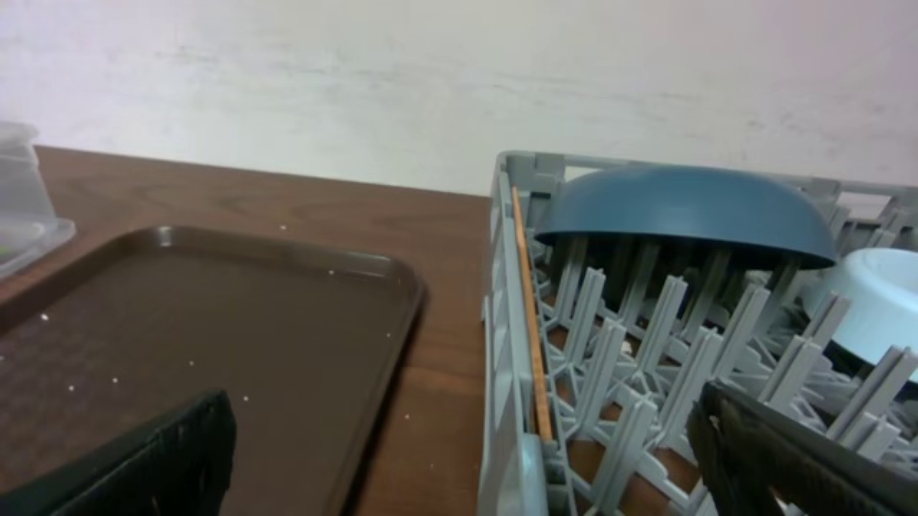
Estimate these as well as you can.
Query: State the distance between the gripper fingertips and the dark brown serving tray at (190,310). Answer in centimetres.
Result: 35.1cm
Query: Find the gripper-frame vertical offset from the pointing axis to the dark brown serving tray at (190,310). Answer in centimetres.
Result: down 12.4cm
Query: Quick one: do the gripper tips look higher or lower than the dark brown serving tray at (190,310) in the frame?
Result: lower
